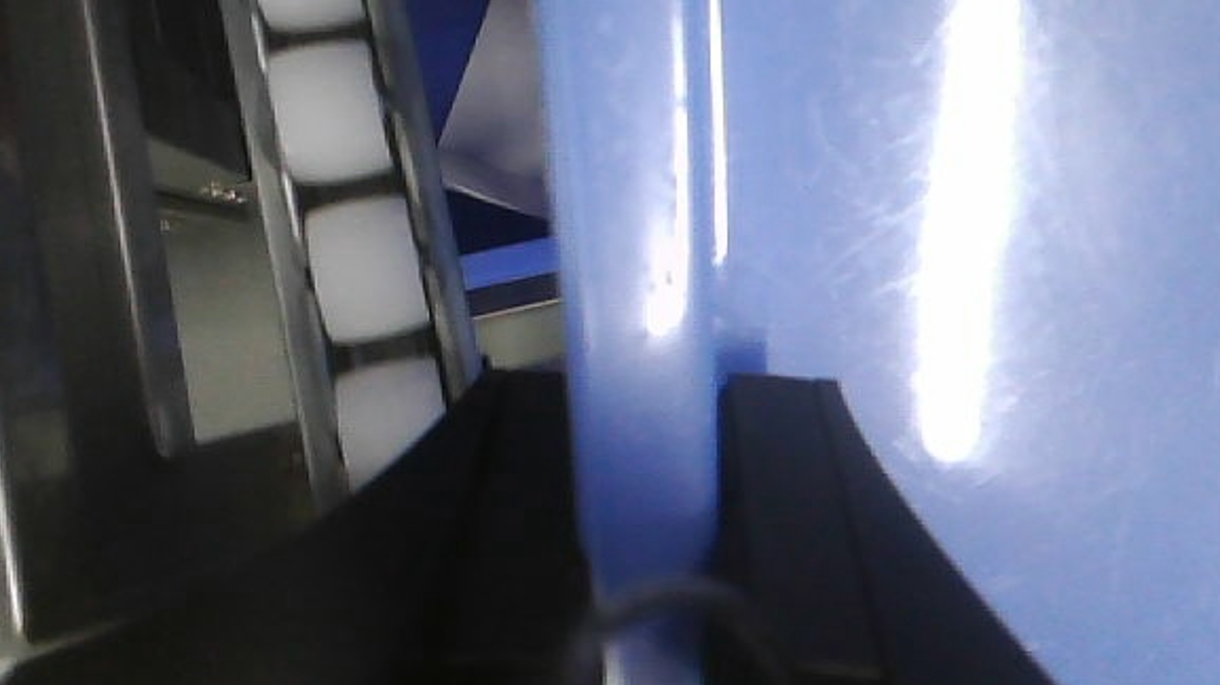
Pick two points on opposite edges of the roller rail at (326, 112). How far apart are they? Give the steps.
True size ≈ 3.6 cm
Endpoints: (249, 128), (421, 94)
Size in pixels = √((421 - 249)² + (128 - 94)²) = 175 px
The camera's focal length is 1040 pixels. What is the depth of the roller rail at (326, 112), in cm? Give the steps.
Distance = focal length · true size / size in pixels = 1040 · 3.6 / 175 = 21.4 cm
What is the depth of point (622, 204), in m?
0.085
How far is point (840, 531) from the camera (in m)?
0.083
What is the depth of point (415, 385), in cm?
22.1
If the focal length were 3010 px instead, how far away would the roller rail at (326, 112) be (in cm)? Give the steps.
Distance = focal length · true size / size in pixels = 3010 · 3.6 / 175 = 61.9 cm
